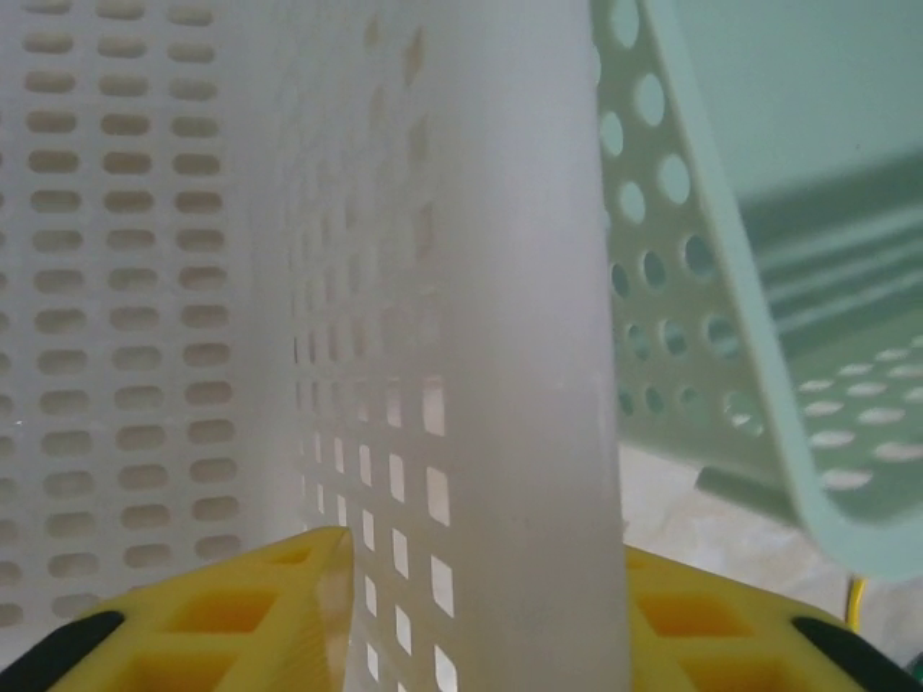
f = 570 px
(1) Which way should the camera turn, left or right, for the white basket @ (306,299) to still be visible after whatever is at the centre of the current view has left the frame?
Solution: Left
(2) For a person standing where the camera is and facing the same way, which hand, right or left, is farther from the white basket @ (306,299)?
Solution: Right
